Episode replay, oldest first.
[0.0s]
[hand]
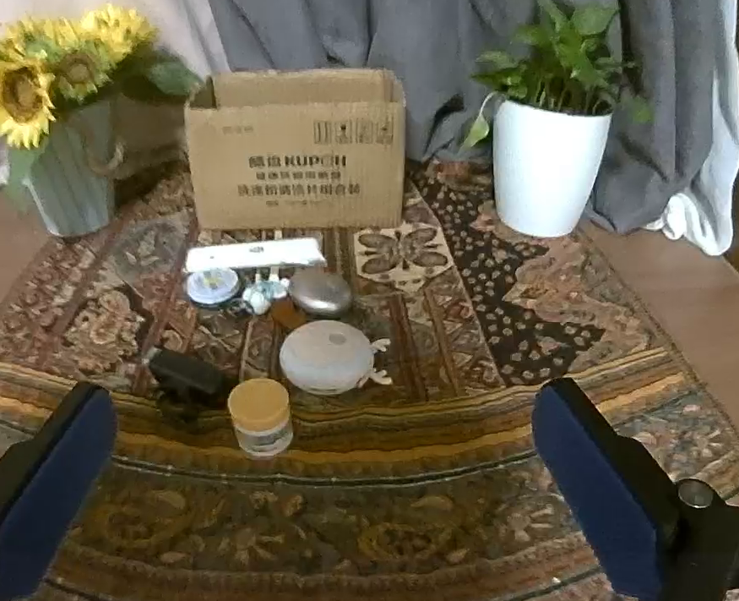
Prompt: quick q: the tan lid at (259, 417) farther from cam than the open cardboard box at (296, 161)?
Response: No.

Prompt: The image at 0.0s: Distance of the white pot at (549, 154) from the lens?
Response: About 0.519 meters.

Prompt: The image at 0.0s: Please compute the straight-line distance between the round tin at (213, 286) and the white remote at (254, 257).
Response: About 0.067 meters.

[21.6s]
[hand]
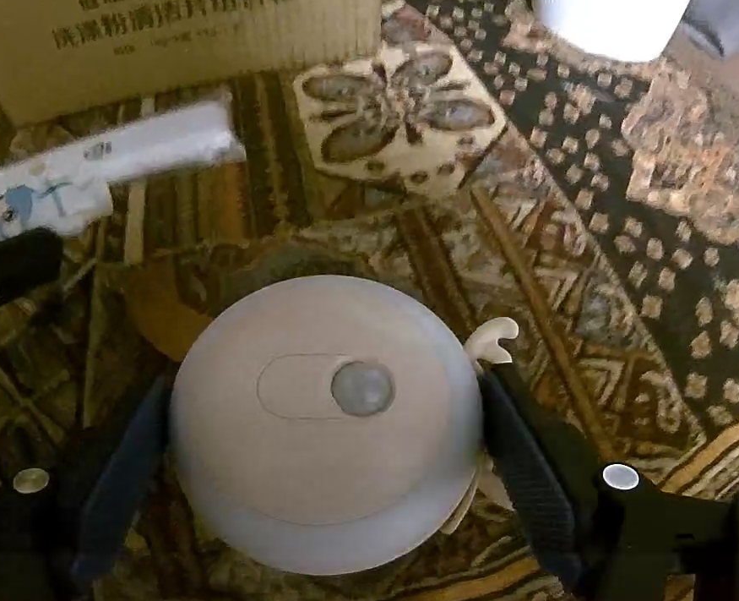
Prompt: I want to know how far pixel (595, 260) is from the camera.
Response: About 0.197 meters.

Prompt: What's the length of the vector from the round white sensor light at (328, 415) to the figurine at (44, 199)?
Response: About 0.120 meters.

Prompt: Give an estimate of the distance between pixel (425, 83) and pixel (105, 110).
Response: About 0.186 meters.

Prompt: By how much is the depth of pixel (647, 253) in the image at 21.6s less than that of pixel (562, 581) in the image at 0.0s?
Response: 0.068 meters.

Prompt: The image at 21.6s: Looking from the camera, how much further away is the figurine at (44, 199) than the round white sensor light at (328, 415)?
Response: About 0.044 meters.

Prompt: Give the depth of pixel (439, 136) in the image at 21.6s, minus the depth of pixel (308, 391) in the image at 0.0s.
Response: -0.144 meters.

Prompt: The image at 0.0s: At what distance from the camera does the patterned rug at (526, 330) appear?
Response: About 0.455 meters.

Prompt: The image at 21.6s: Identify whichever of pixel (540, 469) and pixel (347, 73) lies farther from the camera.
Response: Pixel (347, 73).

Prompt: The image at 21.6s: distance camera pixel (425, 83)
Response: About 0.266 meters.

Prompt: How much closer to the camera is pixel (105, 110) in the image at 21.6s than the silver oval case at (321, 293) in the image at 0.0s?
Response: 0.197 meters.

